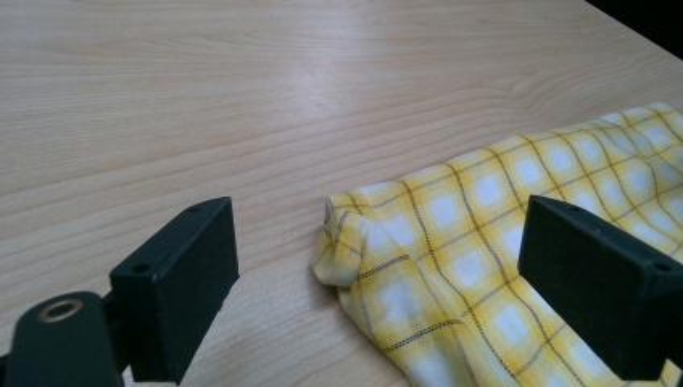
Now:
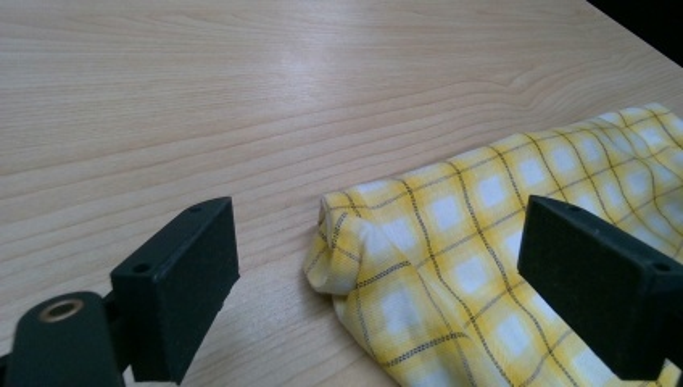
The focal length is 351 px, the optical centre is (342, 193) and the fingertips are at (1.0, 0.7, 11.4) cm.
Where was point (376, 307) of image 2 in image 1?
[377, 297]
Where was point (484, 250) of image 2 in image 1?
[482, 245]
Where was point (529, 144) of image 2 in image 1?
[525, 145]
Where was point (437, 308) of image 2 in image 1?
[434, 298]
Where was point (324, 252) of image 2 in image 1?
[329, 247]
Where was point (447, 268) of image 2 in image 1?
[445, 262]
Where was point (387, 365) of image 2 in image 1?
[388, 349]
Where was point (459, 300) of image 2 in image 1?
[458, 292]
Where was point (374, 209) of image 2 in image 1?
[375, 208]
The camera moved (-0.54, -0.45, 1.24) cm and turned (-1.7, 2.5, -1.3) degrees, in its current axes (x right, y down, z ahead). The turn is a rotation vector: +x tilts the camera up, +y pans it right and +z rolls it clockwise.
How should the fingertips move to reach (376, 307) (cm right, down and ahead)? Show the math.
Match in image 1: (377, 297)
Lens distortion: small
Corrected for the turn = (377, 297) rotated by (1.7, -2.5, 1.3) degrees = (359, 286)
Parallax in y = 286 − 307 = -21 px
Pixels from centre = 286 − 193 = 93 px
Depth = (focal length × move down − pixels from centre × move ahead) / parallax = (351 × (-0.45) − 93 × 1.24) / (-21) = (-157.95 − 115.32) / (-21) = -273.27 / (-21) = 13.0 cm
Right of the camera = (x − centre x) × depth / focal length = (376 − 342) × 13.0 / 351 = 1.3 cm
Down from the camera = (y − centre y) × depth / focal length = (307 − 193) × 13.0 / 351 = 4.2 cm
From the fingertips = (right, down, depth) − fingertips = (1.3, 4.2, 13.0) − (1.0, 0.7, 11.4) = (0.3, 3.5, 1.6) cm
Would the fingertips close on that exact spot? no
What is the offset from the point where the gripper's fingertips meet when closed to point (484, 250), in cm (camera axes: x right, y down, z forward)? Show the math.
Match in image 1: (482, 245)
Lens distortion: small
Corrected for the turn = (482, 245) rotated by (1.7, -2.5, 1.3) degrees = (463, 237)
Parallax in x = 463 − 484 = -21 px
Pixels from centre = 463 − 342 = 121 px
Depth = (focal length × move right − pixels from centre × move ahead) / parallax = (351 × (-0.54) − 121 × 1.24) / (-21) = (-189.54 − 150.04) / (-21) = -339.58 / (-21) = 16.2 cm
Right of the camera = (x − centre x) × depth / focal length = (484 − 342) × 16.2 / 351 = 6.6 cm
Down from the camera = (y − centre y) × depth / focal length = (250 − 193) × 16.2 / 351 = 2.6 cm
From the fingertips = (right, down, depth) − fingertips = (6.6, 2.6, 16.2) − (1.0, 0.7, 11.4) = (5.6, 1.9, 4.8) cm
Would the fingertips close on that exact spot? no
